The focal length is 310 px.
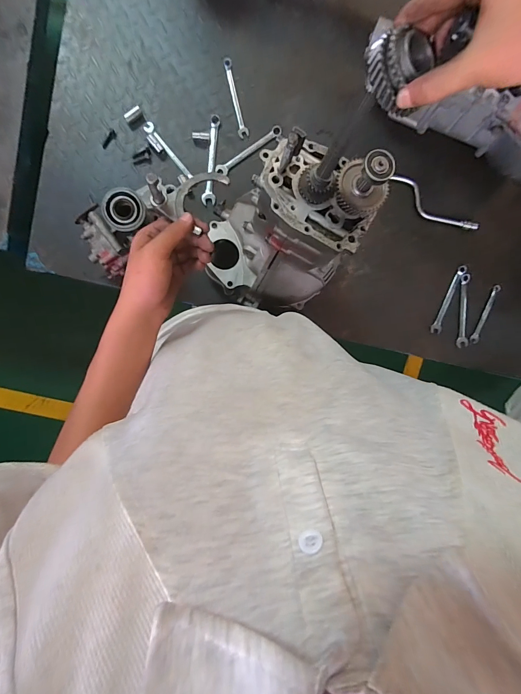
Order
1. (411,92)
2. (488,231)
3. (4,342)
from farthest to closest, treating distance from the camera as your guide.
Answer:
(4,342), (488,231), (411,92)

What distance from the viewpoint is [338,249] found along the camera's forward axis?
18.41 inches

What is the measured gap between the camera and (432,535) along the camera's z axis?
6.43 inches

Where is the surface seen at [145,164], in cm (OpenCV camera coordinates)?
(-26.0, -41.2, 70.8)

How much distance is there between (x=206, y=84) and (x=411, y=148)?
506 millimetres

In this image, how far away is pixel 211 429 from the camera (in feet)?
0.704

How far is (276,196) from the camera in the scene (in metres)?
0.455

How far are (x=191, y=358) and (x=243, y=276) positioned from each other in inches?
15.09

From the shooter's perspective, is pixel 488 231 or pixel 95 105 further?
pixel 488 231

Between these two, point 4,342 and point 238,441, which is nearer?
point 238,441

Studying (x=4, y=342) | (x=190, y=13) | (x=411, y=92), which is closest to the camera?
(x=411, y=92)

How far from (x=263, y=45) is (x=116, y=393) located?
819mm

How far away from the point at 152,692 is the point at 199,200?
2.530 ft

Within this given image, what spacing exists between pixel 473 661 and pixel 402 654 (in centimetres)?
3.6

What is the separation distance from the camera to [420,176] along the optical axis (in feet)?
2.635

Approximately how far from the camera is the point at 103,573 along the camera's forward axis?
15.2cm

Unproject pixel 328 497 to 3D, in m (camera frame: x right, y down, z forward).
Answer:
(0.039, 0.087, 0.181)

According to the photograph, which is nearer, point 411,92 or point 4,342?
point 411,92

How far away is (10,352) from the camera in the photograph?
136.1 centimetres

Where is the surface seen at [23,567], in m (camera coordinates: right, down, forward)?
(-0.125, 0.116, 0.166)

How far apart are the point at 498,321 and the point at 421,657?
91.5 cm

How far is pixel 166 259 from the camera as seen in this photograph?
0.331m

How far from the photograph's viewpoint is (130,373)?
0.349m
